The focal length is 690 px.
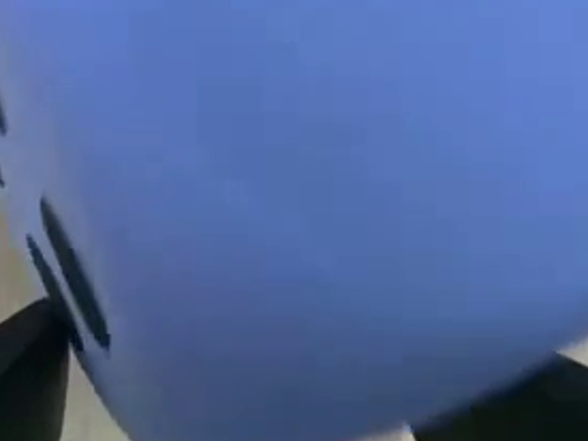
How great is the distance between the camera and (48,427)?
0.087 meters

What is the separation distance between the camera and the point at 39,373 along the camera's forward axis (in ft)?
0.272

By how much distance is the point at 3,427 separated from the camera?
0.071 metres

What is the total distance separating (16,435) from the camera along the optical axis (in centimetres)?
7.5

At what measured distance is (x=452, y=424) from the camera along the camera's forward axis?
0.310 ft

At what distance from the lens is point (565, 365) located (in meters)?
0.086

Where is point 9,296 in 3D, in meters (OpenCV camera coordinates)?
(-0.060, 0.016, 0.139)

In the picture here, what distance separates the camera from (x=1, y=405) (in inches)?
2.75

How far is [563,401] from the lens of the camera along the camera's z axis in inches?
2.95

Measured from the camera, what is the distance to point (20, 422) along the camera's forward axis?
76mm
